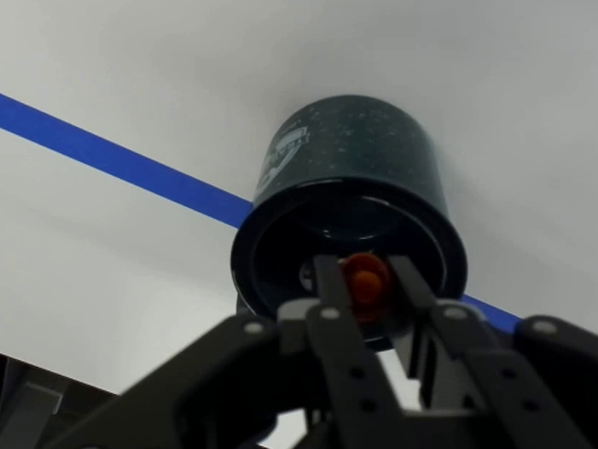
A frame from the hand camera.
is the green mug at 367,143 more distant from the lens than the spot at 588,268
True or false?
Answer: False.
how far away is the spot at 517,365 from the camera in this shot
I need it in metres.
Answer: 0.103 metres.
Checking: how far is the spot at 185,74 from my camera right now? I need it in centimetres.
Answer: 28.0 centimetres.
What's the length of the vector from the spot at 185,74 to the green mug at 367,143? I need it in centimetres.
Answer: 11.3 centimetres.
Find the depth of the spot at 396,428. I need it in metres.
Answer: 0.083 metres.
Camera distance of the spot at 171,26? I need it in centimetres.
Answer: 26.5 centimetres.
